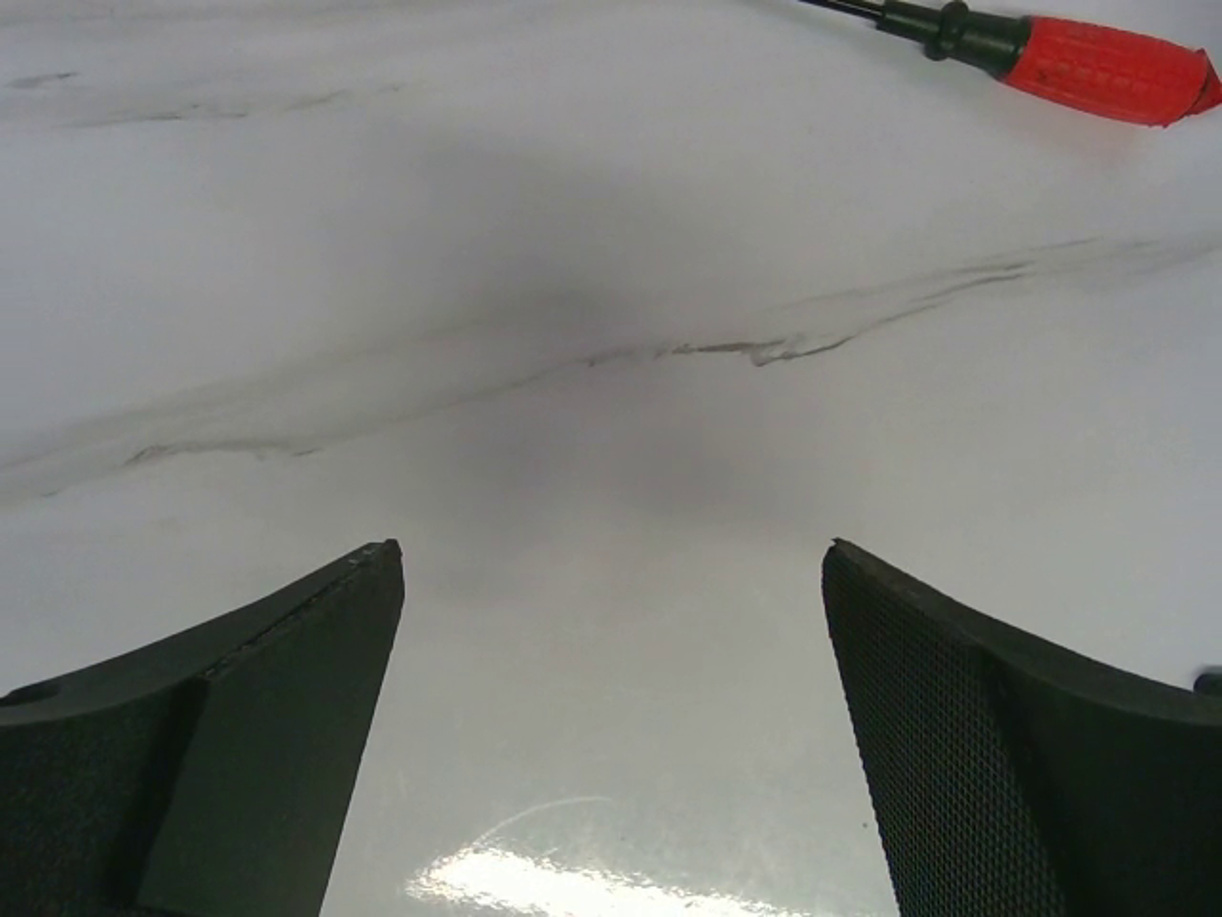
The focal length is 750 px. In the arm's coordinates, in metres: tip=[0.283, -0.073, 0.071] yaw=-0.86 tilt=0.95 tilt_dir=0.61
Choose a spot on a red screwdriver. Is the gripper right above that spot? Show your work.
Red screwdriver: at (1104, 71)
Where the gripper would land: (558, 540)
Offset right in the picture: about 0.161 m
Offset up in the picture: about 0.138 m
Picture right, in the arm's axes = (cos(yaw), sin(yaw)) = (cos(-0.86), sin(-0.86)) = (0.652, -0.758)
Picture up, in the arm's axes = (-sin(yaw), cos(yaw)) = (0.758, 0.652)
Move = offset right * picture right + offset up * picture up = 0.161 * (0.652, -0.758) + 0.138 * (0.758, 0.652) = (0.210, -0.032) m
Target = tip + move = (0.283, -0.073) + (0.210, -0.032) = (0.493, -0.105) m
Length of the move = sqrt(0.210^2 + (-0.032)^2) = 0.212 m
Lined up (within 0.02 m)? 0.212 >= 0.02, so no
